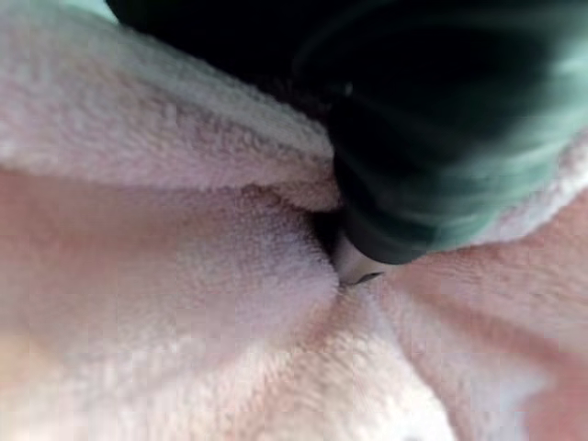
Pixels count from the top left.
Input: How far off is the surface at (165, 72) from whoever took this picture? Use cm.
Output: 6.2 cm
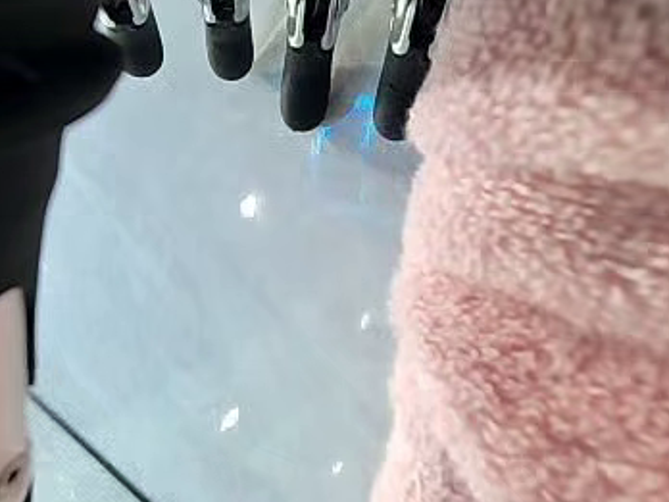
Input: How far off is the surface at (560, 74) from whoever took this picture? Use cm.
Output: 8.4 cm
